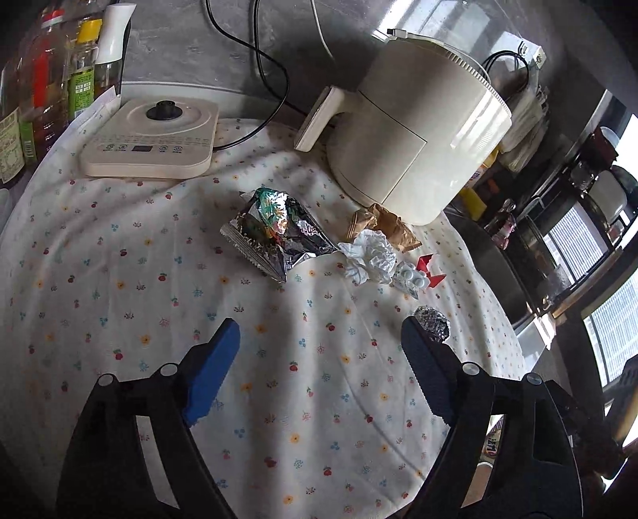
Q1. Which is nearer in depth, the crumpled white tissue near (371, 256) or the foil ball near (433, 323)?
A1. The foil ball, I think.

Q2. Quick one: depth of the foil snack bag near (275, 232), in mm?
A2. Roughly 191 mm.

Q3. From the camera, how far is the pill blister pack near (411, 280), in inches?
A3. The camera is 10.7 in from the pill blister pack near (411, 280).

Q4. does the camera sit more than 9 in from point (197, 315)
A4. No

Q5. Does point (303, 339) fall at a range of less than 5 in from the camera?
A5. No

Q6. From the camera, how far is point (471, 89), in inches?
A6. It's 7.7 in away.

